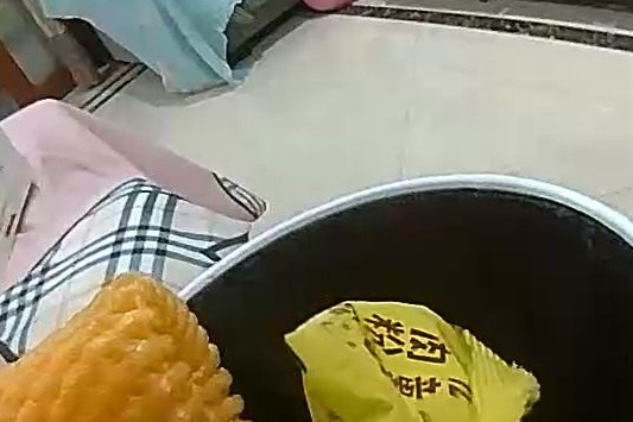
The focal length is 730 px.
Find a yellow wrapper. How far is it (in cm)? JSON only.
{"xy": [399, 383], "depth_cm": 11.4}
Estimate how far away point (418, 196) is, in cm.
24.0
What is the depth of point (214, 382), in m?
0.16
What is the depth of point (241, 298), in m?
0.26
